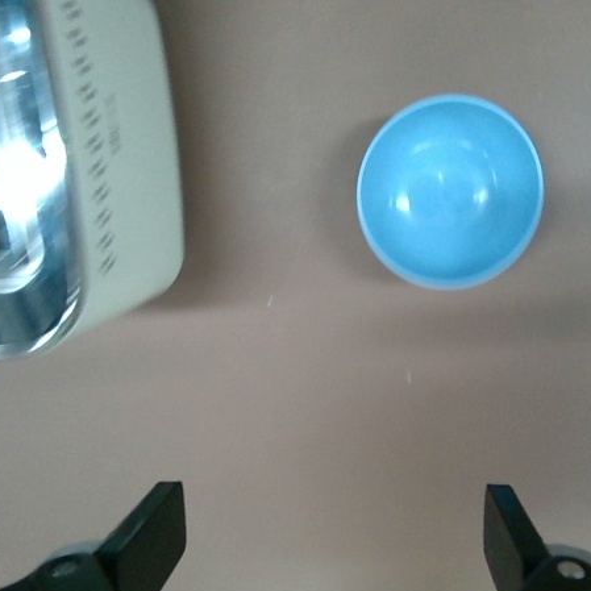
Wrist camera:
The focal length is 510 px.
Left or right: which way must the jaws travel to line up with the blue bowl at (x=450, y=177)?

Pretty sure it's right.

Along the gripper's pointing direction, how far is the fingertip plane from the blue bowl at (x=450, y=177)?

Approximately 10.1 inches.

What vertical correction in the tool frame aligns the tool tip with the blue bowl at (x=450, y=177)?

You'd move 6.1 inches up.

